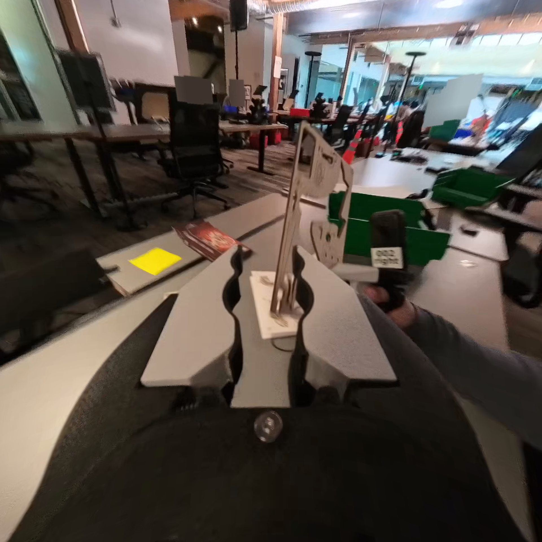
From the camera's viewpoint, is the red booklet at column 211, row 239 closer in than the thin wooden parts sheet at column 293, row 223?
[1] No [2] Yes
1
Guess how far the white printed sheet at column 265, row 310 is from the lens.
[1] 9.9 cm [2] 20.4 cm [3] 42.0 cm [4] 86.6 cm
3
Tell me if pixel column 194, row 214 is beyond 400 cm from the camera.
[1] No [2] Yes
1
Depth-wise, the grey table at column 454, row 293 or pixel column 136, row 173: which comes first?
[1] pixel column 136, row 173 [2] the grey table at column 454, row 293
2
